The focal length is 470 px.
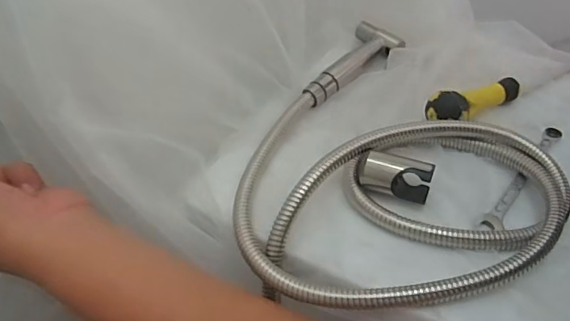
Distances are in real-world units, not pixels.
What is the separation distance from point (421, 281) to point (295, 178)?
0.134 m

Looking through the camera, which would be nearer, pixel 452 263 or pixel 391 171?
pixel 452 263

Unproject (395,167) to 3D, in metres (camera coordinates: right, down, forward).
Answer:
(0.083, 0.006, 0.348)

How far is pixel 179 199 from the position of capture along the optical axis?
13.81 inches

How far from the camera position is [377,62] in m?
0.483

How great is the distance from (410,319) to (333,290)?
0.172ft

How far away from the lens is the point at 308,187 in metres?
0.332

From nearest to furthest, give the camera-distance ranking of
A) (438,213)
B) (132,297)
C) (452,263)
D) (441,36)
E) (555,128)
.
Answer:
(132,297), (452,263), (438,213), (555,128), (441,36)

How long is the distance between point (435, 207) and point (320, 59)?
227 millimetres

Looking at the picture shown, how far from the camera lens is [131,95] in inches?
13.19

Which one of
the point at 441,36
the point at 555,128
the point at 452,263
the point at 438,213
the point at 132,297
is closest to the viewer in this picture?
the point at 132,297

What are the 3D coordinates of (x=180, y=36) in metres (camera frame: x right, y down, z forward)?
(-0.073, -0.087, 0.345)

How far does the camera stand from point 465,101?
1.292 ft

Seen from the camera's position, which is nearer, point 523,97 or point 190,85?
point 190,85

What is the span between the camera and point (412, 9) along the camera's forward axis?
480mm

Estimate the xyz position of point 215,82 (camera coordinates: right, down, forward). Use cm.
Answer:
(-5.4, -6.1, 37.8)

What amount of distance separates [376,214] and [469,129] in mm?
116

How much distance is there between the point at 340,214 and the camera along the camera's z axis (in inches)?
13.83

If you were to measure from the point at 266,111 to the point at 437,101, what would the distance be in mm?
148

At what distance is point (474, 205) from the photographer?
1.149 feet

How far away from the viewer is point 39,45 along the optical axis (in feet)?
0.957

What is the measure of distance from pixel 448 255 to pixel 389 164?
8.0 cm
